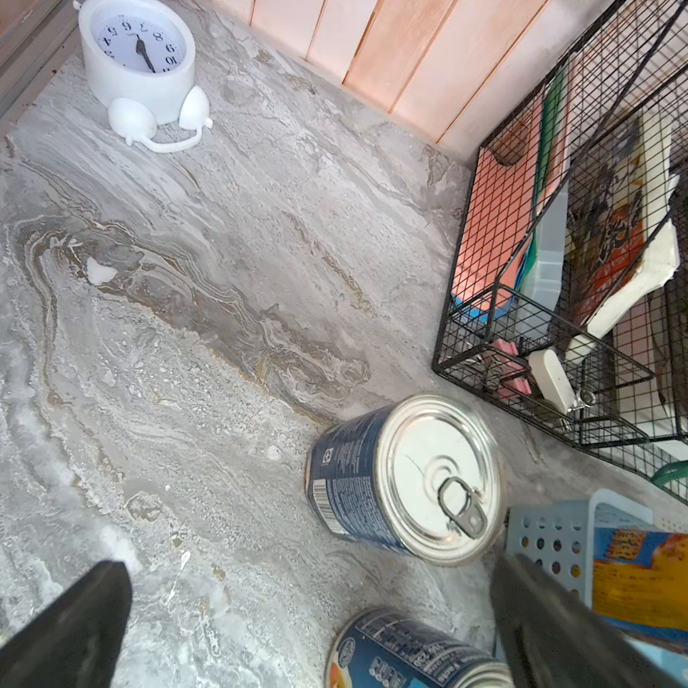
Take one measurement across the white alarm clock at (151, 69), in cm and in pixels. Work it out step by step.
True span: about 8.7 cm
Endpoints: (88, 85), (194, 59)
Span in pixels = sqrt((194 - 88)^2 + (85 - 59)^2) = 109 px
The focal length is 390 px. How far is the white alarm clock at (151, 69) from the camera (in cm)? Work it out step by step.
Distance from the camera = focal length * true span / span in pixels = 390 * 8.7 / 109 = 31.1 cm
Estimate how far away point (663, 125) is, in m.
0.363
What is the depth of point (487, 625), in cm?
31.0
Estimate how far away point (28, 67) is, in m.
0.320
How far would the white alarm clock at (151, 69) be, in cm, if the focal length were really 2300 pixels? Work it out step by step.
Distance from the camera = focal length * true span / span in pixels = 2300 * 8.7 / 109 = 183.6 cm
